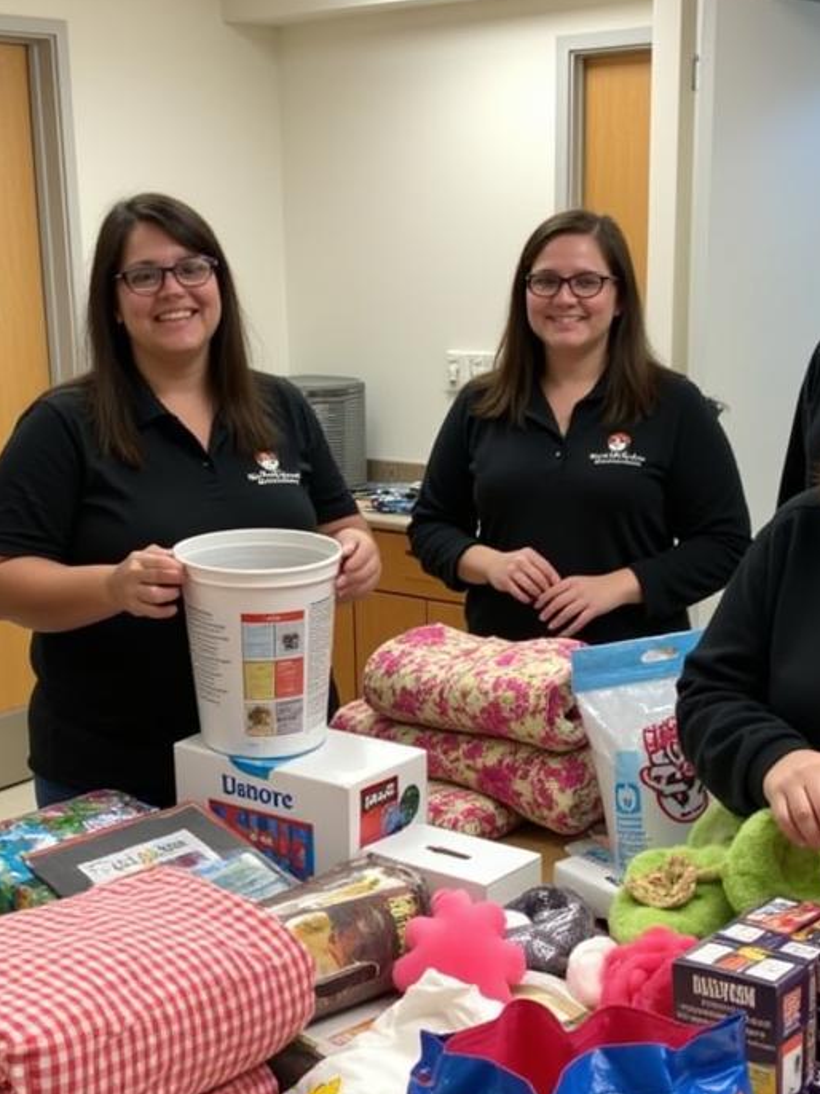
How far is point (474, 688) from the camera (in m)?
1.937
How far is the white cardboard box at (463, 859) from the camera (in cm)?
169.9
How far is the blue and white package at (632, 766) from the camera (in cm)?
178.9
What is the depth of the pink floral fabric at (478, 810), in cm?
191.3
